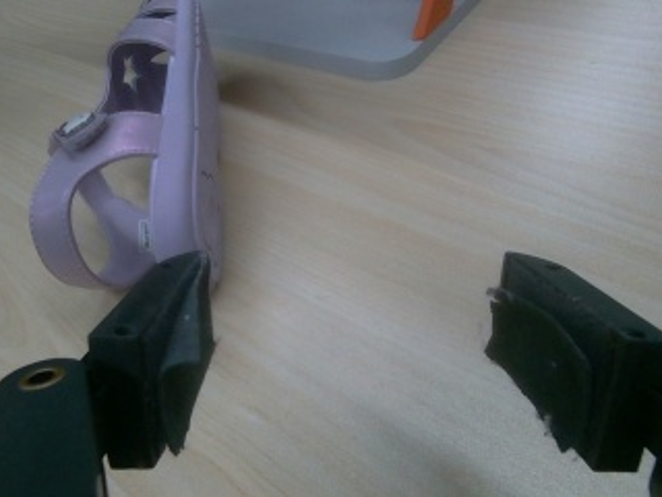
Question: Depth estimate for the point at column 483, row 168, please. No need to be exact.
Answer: 21 centimeters

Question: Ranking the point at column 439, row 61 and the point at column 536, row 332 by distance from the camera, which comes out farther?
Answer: the point at column 439, row 61

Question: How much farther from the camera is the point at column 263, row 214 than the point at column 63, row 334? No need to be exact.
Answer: 3 centimeters

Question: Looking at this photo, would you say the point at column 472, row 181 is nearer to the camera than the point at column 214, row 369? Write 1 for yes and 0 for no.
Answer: 0

